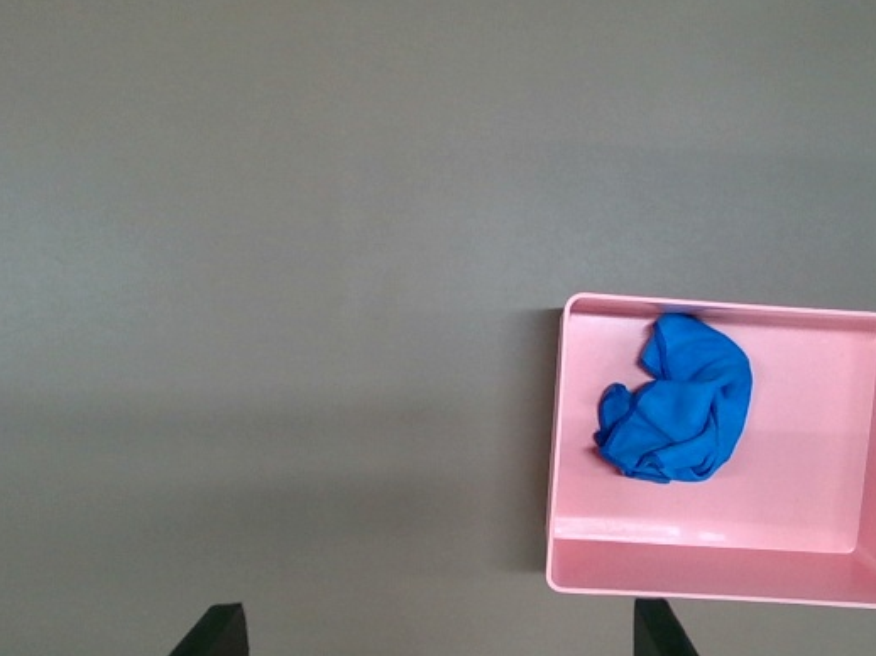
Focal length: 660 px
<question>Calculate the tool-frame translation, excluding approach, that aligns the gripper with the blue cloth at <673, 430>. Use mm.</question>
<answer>182mm to the right; 37mm down</answer>
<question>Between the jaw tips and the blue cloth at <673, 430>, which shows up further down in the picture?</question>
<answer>the jaw tips</answer>
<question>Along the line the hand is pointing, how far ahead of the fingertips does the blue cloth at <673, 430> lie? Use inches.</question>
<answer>16.1in</answer>
